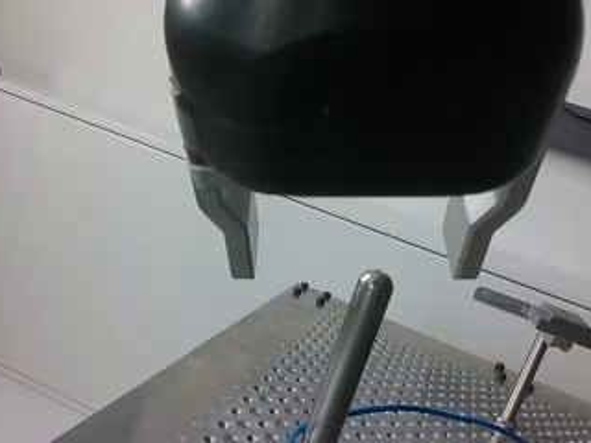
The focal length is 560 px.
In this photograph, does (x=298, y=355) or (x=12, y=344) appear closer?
(x=298, y=355)

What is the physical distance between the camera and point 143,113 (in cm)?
151.1

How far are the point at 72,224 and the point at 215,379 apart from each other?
1.065m

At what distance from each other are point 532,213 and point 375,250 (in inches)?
15.88

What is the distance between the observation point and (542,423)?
1.669 feet

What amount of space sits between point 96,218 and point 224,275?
343 millimetres

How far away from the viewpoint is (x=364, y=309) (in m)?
0.175

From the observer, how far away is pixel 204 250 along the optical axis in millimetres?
1248

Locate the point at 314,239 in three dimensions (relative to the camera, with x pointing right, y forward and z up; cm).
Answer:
(4.0, 116.2, -3.7)

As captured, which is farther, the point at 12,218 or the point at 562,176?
the point at 12,218

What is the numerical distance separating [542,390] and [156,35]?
127.2 centimetres

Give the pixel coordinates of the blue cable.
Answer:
[414,410]

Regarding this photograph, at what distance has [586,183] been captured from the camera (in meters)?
1.211

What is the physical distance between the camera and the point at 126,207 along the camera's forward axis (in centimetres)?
130.0

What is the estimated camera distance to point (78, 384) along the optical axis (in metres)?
1.381

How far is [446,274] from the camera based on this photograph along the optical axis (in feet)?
3.534

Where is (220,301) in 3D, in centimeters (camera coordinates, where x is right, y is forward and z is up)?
(-16.6, 124.7, -17.9)
